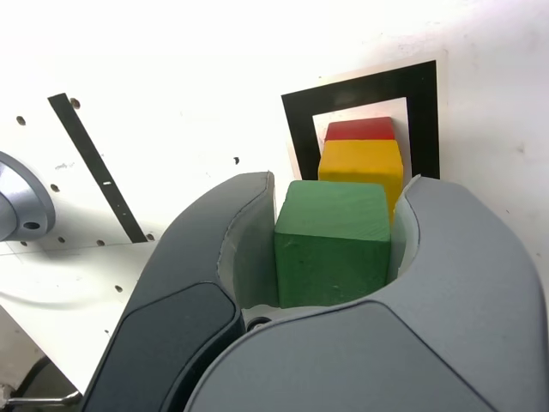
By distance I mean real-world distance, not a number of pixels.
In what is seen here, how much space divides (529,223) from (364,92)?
0.503 ft

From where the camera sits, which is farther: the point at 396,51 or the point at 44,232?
the point at 44,232

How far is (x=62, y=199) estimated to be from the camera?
0.329 meters

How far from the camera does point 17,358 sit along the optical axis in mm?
1200

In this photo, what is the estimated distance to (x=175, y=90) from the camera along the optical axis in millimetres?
244

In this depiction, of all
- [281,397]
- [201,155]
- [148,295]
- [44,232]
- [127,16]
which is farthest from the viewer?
[44,232]

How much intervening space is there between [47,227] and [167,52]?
0.233 m

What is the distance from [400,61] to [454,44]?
30 millimetres

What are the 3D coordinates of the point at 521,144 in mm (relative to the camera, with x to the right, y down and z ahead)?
(160, -40, 212)

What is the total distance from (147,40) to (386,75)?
162mm

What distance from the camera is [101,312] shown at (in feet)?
1.387

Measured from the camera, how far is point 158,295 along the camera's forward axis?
74mm

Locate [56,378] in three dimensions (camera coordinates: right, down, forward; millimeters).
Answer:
(-668, 534, 1028)

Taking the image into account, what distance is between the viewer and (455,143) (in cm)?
22.1

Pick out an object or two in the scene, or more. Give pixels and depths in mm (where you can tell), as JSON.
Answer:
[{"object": "green cube", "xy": [332, 240]}, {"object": "yellow cube", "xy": [360, 166], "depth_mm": 166}, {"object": "red cube", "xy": [358, 130], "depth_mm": 208}]

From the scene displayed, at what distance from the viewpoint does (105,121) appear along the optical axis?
10.70 inches

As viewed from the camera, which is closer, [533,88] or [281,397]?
[281,397]

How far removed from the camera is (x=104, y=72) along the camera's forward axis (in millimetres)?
249
